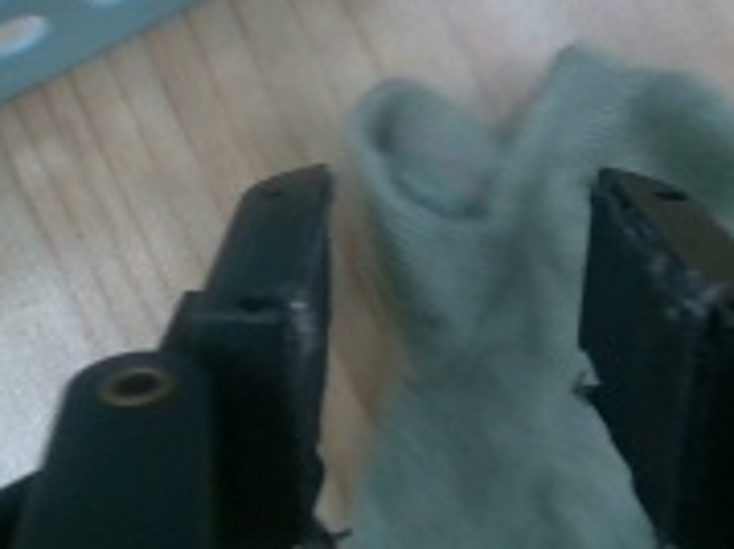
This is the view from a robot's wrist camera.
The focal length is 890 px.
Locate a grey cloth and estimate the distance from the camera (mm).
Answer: (469, 391), 108 mm
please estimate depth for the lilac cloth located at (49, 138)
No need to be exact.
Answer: There isn't a lilac cloth in this view.
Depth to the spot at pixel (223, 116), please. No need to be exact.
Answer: The spot at pixel (223, 116) sits about 131 mm away.
